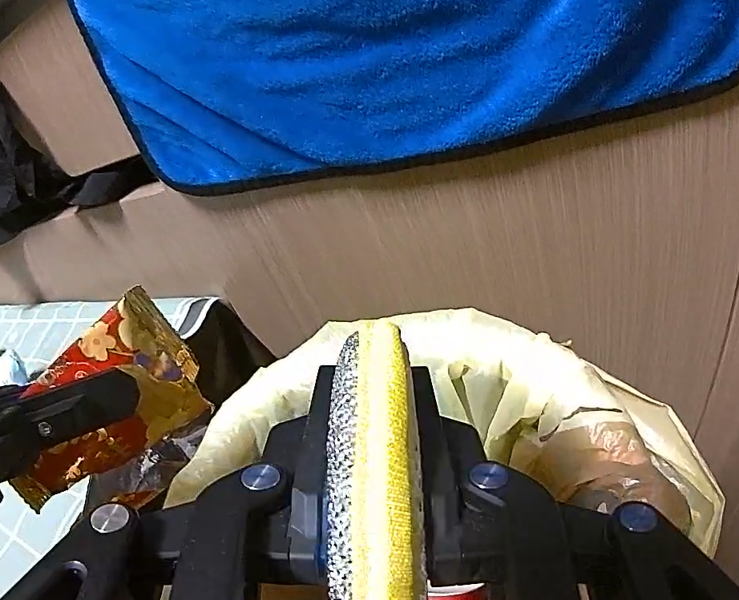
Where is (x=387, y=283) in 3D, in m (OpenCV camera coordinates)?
(0.012, -0.010, 0.317)

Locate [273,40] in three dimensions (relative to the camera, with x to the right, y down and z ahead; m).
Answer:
(-0.048, -0.126, 0.214)

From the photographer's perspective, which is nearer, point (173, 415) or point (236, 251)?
point (173, 415)

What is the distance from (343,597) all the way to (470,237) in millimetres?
237

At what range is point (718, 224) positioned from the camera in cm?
22.7

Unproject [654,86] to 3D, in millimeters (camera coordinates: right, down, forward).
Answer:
(131, -95, 182)

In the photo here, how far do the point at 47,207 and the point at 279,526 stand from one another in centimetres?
41.9

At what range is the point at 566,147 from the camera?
0.23 meters

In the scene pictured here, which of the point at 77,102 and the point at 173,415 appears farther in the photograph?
the point at 77,102

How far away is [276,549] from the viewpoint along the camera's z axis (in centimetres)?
7.0

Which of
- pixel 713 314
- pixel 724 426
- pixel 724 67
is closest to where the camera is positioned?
pixel 724 67

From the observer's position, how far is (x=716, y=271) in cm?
24.8

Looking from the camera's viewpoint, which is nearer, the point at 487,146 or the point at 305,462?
the point at 305,462

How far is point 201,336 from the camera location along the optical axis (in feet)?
1.12

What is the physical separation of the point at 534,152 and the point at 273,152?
140 millimetres

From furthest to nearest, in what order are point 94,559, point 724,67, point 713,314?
point 713,314, point 724,67, point 94,559

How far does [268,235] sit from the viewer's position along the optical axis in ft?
1.03

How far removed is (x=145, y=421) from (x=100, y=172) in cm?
23.4

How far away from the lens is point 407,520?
7.0 centimetres

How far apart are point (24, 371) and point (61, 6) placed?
0.923 ft

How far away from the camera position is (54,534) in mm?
229

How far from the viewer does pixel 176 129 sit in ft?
0.86

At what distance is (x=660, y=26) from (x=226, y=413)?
29.1 centimetres
